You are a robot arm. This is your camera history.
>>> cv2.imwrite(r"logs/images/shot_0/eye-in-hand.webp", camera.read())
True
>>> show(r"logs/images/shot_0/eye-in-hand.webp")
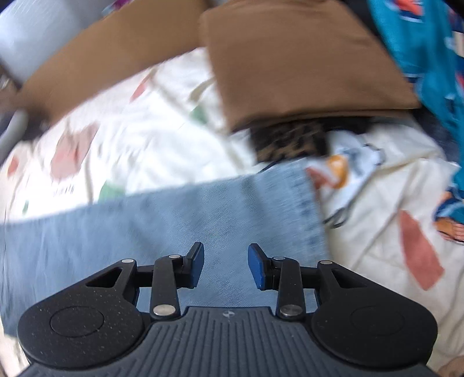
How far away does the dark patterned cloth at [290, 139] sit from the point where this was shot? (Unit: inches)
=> 9.3 inches.
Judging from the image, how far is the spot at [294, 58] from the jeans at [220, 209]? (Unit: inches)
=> 7.7 inches.
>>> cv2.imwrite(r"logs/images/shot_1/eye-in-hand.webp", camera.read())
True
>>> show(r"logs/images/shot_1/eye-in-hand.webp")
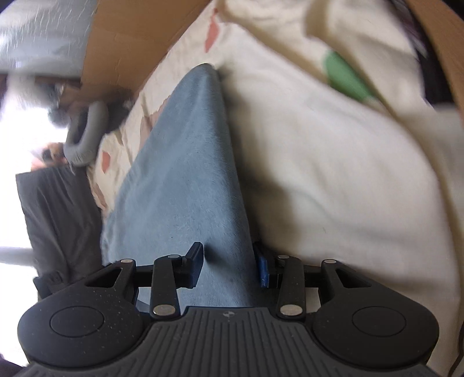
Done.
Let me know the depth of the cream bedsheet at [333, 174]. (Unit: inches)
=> 4.6 inches.
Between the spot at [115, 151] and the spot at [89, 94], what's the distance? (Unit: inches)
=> 11.7 inches.
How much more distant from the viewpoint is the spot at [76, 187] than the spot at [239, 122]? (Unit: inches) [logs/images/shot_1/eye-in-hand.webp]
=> 21.2 inches.
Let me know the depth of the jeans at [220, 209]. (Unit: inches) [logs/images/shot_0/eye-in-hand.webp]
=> 9.5 inches.
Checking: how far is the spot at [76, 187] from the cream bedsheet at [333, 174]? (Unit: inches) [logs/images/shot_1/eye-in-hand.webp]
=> 36.0 inches.
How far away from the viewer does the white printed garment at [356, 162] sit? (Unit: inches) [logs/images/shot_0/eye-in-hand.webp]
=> 8.8 inches.
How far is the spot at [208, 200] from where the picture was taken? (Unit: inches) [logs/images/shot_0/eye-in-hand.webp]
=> 9.7 inches.
